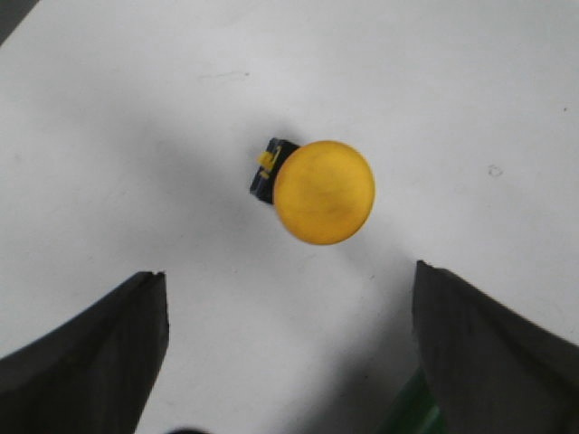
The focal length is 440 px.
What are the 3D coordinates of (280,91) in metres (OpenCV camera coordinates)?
(-0.005, -0.054, 0.228)

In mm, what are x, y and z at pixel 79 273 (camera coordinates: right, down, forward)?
(-103, 37, 219)

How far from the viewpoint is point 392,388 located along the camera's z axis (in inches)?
10.37

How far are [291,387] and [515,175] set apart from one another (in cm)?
17.8

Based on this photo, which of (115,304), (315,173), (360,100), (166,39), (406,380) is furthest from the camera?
(406,380)

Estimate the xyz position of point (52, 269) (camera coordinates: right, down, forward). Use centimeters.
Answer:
(-11.5, 3.5, 21.6)

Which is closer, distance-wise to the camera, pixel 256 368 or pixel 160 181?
pixel 160 181

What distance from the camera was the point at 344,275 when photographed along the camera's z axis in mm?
249

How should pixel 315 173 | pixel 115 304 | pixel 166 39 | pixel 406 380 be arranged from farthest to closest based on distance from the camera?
pixel 406 380
pixel 166 39
pixel 315 173
pixel 115 304

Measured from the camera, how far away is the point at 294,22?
0.225 metres

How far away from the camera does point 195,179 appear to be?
225mm

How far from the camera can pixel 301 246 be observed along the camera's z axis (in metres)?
0.241

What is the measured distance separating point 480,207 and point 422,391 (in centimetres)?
11.7

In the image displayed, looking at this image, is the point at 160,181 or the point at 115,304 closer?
the point at 115,304

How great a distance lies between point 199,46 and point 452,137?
0.478 feet

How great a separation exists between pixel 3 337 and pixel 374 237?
0.194 m

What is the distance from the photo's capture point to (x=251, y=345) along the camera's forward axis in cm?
24.2

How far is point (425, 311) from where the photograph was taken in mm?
110

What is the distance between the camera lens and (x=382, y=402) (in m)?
0.263

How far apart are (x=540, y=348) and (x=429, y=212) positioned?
0.184 metres

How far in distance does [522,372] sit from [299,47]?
0.624ft

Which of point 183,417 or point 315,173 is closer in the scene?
point 315,173

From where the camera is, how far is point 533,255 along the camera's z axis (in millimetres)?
273
